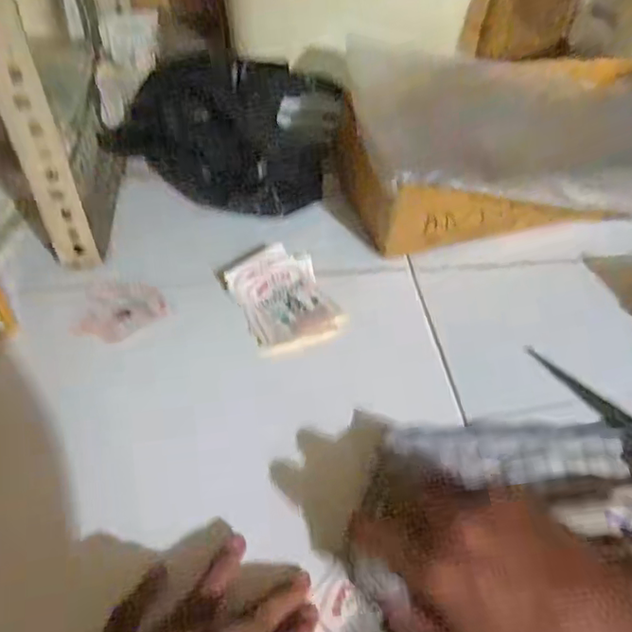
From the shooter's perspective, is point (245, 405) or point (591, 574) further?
point (245, 405)

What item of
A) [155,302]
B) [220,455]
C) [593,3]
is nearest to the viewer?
[155,302]

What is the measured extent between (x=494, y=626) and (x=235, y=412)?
346mm

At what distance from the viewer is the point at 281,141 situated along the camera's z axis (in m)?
0.57

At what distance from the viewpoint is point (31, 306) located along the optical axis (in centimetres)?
49.6

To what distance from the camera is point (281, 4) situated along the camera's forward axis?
0.61 m

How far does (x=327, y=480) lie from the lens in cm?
37.4

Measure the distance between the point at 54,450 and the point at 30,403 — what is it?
4.5cm

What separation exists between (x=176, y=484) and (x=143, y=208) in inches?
10.80

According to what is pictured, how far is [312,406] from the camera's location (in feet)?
2.00

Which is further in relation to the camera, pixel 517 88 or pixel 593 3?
pixel 593 3

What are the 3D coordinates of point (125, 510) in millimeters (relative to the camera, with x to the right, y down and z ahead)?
(-171, 175, 510)

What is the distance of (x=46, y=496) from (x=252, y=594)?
0.25 meters

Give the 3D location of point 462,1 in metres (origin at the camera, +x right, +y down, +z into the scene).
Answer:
(0.162, -0.348, 0.628)

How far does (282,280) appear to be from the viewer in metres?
0.50

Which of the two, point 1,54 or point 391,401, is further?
point 391,401

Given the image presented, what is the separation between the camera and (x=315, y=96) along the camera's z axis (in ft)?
1.86

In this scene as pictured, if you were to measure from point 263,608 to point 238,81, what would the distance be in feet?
1.55

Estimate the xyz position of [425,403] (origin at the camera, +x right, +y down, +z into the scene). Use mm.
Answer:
(115, 92, 598)

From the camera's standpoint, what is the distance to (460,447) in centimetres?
39.0

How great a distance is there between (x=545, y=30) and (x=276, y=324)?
24.89 inches

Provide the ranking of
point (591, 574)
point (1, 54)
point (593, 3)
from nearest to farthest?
1. point (591, 574)
2. point (1, 54)
3. point (593, 3)

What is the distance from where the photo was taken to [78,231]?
0.48 metres
